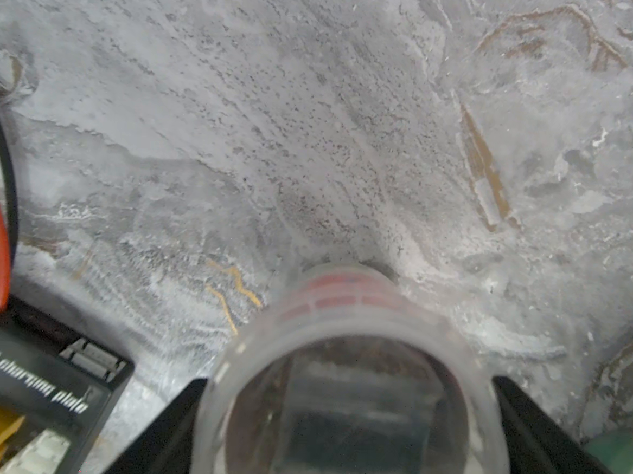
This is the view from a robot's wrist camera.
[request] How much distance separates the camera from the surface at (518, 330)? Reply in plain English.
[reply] I'd say 155 mm.
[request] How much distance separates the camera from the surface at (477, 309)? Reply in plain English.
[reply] I'd say 154 mm.
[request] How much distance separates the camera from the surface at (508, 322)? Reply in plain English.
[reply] I'd say 155 mm.
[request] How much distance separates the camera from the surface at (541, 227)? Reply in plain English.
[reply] I'd say 148 mm.
